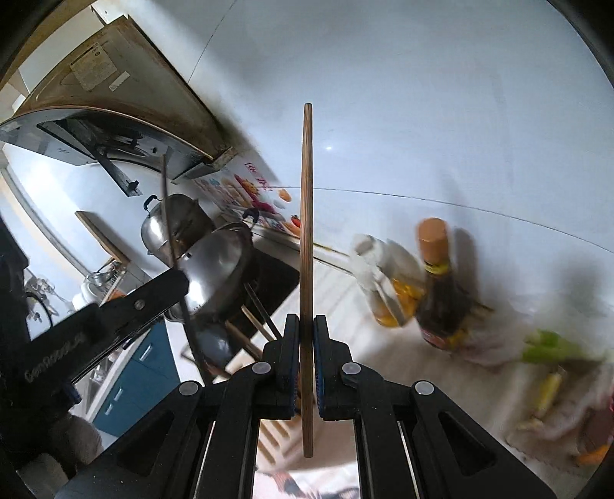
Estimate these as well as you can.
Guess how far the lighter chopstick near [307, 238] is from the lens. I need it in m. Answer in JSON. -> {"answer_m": 0.117}
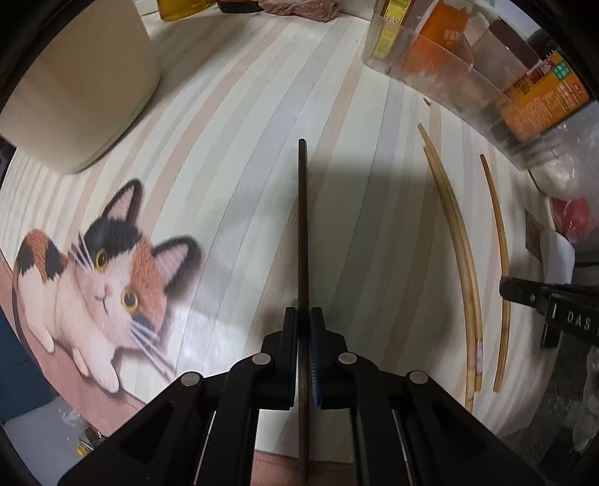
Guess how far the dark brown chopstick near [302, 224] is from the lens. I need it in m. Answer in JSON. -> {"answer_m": 0.132}
